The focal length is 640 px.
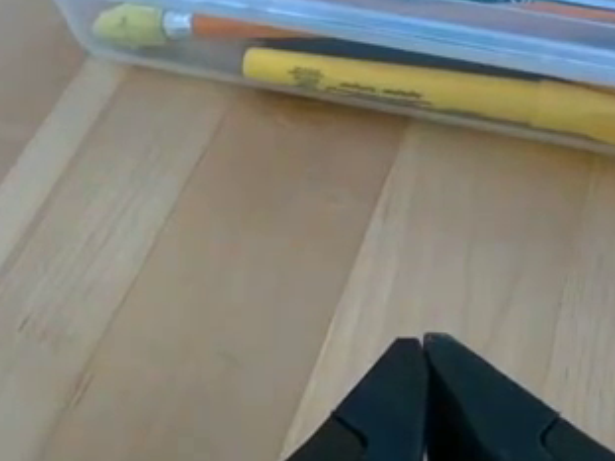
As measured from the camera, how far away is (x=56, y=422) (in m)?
0.134

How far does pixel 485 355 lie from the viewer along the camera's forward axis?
0.133 meters

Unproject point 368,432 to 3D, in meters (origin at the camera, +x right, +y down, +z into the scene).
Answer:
(0.007, 0.022, 0.070)

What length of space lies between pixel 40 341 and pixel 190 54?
8.1cm

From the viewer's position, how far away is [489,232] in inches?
5.78

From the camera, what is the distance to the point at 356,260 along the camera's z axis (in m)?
0.146

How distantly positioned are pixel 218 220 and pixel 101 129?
0.043m

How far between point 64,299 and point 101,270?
0.034 ft

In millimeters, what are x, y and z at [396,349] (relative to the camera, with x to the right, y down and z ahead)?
(14, 18, 98)

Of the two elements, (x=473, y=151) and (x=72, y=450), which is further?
(x=473, y=151)

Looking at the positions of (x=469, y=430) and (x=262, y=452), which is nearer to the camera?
(x=469, y=430)

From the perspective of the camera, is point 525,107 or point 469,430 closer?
point 469,430

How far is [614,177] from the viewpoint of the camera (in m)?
0.151

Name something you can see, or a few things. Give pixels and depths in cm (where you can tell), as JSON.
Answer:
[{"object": "orange pencil", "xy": [230, 28]}, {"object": "yellow pen", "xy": [497, 95], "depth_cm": 14.6}]

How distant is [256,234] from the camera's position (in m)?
0.152

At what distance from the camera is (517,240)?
14.5cm

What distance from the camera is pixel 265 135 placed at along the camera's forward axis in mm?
165

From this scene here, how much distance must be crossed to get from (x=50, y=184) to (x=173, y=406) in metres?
0.067
